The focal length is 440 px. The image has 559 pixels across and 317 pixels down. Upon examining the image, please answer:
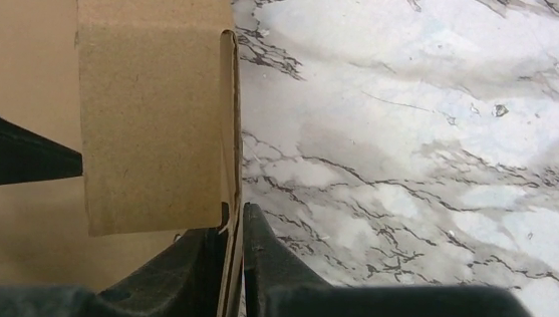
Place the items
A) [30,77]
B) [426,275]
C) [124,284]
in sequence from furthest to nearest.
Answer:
[30,77] → [426,275] → [124,284]

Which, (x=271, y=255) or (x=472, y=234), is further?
(x=472, y=234)

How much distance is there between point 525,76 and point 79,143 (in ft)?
0.777

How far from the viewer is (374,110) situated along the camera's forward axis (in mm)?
229

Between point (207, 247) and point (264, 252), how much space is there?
1.6cm

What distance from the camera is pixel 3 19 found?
0.855 feet

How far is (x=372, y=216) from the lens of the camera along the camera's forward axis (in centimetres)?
20.8

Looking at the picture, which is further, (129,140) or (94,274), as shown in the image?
(94,274)

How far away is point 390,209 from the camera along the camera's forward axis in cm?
20.9

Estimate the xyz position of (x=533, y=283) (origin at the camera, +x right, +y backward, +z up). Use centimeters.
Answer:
(10.9, -19.4, -5.4)

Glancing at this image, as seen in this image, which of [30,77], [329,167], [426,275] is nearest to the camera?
[426,275]

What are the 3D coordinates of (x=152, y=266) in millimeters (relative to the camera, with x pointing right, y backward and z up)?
(-27, -90, -23)

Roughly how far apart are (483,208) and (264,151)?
0.349 feet

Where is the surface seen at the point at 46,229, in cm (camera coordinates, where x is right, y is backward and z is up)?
(-11.5, -20.7, -3.5)

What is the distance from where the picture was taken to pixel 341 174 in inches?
8.53

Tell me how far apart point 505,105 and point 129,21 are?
0.202m

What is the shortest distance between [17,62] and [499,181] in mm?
270

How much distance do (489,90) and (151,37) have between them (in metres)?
0.198

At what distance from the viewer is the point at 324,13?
10.05 inches

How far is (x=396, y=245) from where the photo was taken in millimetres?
202

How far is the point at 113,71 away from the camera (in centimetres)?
8.7

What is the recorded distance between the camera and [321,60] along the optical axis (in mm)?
243
